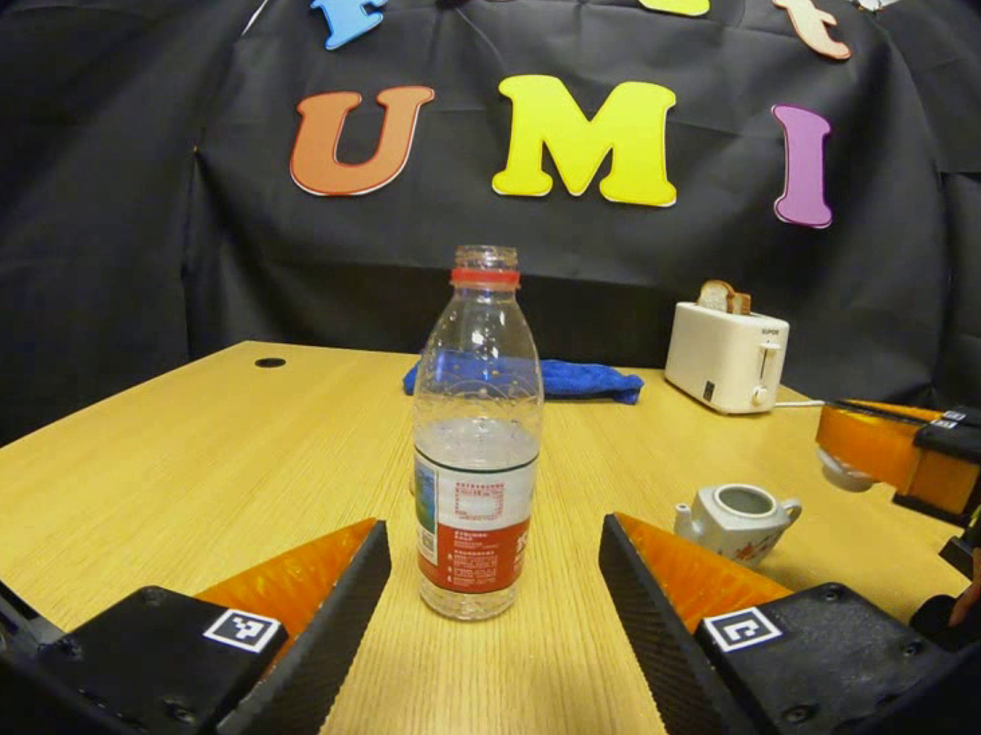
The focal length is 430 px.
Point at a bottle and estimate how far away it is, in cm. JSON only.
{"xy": [481, 373], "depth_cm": 16.0}
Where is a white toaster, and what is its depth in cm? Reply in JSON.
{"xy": [725, 346], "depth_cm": 52.1}
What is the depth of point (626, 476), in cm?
36.8
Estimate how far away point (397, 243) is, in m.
0.709
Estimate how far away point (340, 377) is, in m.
0.588
